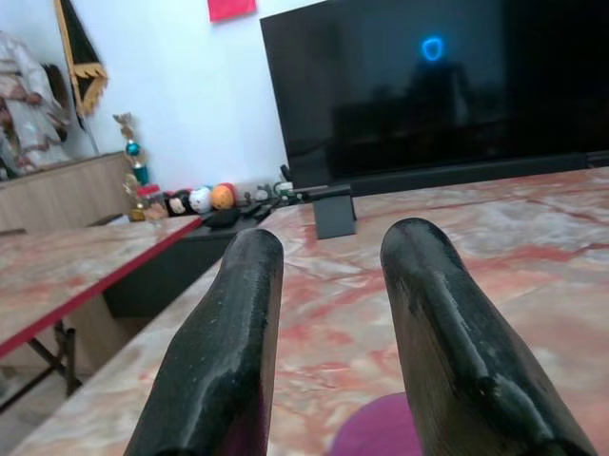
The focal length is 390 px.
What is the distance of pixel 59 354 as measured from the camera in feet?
3.198

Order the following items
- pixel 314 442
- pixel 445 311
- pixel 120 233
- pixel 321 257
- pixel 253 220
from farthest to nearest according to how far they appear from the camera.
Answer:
pixel 253 220 → pixel 120 233 → pixel 321 257 → pixel 314 442 → pixel 445 311

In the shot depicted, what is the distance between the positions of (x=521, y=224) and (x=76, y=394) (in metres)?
0.584

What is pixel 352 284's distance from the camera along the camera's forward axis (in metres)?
0.476

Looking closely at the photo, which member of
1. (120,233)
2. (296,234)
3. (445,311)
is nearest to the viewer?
(445,311)

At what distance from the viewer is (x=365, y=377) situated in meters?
0.315

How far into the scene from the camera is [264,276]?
0.268ft

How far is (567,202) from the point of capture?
0.584 metres

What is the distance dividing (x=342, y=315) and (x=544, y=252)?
256 mm

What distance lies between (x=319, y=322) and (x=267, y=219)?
1.492 feet

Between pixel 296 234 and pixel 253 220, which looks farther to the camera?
pixel 253 220

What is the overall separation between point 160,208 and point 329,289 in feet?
4.687

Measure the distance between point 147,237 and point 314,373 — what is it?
0.681 m

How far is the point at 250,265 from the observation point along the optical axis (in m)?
0.085

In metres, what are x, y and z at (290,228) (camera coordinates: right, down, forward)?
(-0.032, 0.005, 0.742)

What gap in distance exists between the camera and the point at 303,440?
269 mm

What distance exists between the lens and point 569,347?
30.0cm

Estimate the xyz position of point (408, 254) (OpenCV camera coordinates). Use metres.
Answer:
(0.024, 0.007, 0.090)

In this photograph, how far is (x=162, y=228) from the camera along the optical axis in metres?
0.949

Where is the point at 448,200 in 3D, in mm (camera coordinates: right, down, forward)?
(263, -46, 710)

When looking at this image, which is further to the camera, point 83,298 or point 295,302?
point 83,298

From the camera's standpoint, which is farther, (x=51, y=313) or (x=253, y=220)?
(x=253, y=220)

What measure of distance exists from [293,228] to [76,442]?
487mm
